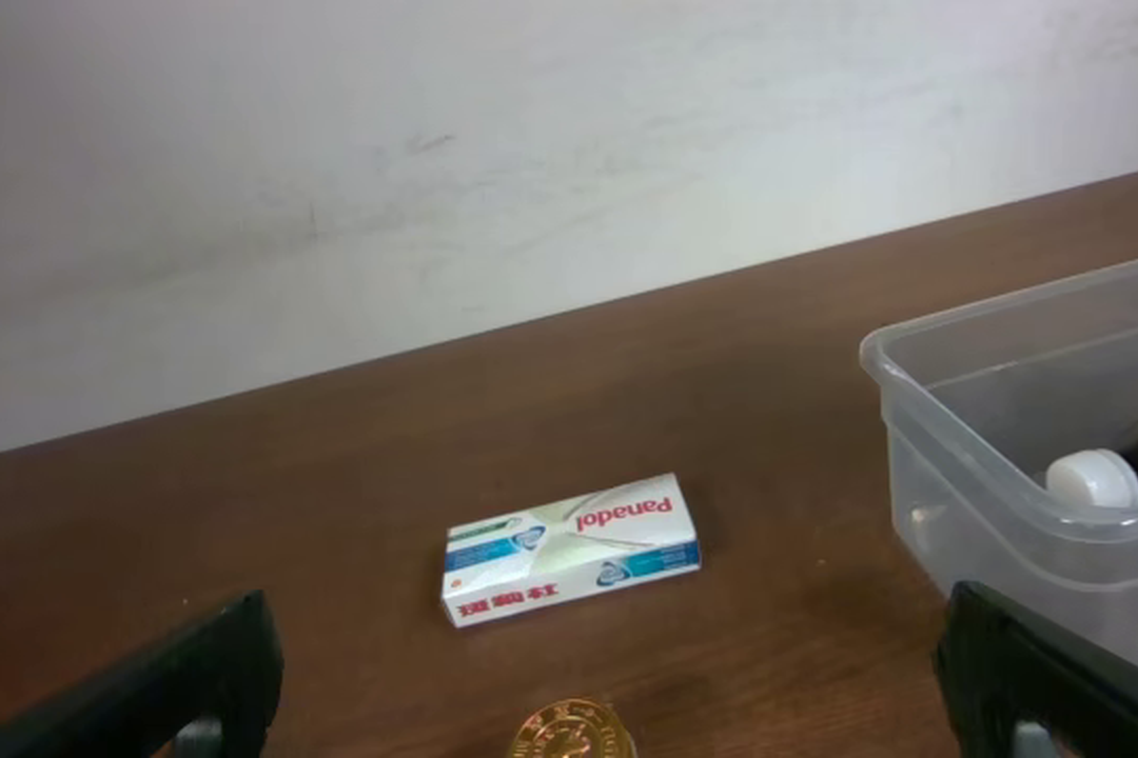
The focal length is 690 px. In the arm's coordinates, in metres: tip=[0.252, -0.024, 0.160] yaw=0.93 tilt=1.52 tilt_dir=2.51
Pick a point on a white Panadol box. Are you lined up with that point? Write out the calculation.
White Panadol box: at (570, 550)
Going straight down, the gripper lands: below the image
Gap right in the image ~ -0.051 m
Gap up in the image ~ 0.178 m
Image right, in the arm's axes = (cos(yaw), sin(yaw)) = (cos(0.93), sin(0.93)) = (0.598, 0.802)
Image up, in the arm's axes = (-sin(yaw), cos(yaw)) = (-0.802, 0.598)
Move = gap right * image right + gap up * image up = -0.051 * (0.598, 0.802) + 0.178 * (-0.802, 0.598) = (-0.173, 0.066) m
Target = tip + move = (0.252, -0.024) + (-0.173, 0.066) = (0.079, 0.042) m
Length of the move = sqrt((-0.173)**2 + 0.066**2) = 0.185 m
Lined up (within 0.02 m)? 0.185 >= 0.02, so no
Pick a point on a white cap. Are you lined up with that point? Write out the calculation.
White cap: at (1094, 481)
Going straight down, the gripper lands: below the image
Gap right in the image ~ 0.180 m
Gap up in the image ~ 0.165 m
Image right, in the arm's axes = (cos(yaw), sin(yaw)) = (cos(0.93), sin(0.93)) = (0.598, 0.802)
Image up, in the arm's axes = (-sin(yaw), cos(yaw)) = (-0.802, 0.598)
Move = gap right * image right + gap up * image up = 0.180 * (0.598, 0.802) + 0.165 * (-0.802, 0.598) = (-0.025, 0.243) m
Target = tip + move = (0.252, -0.024) + (-0.025, 0.243) = (0.227, 0.219) m
Length of the move = sqrt((-0.025)**2 + 0.243**2) = 0.244 m
Lined up (within 0.02 m)? 0.244 >= 0.02, so no
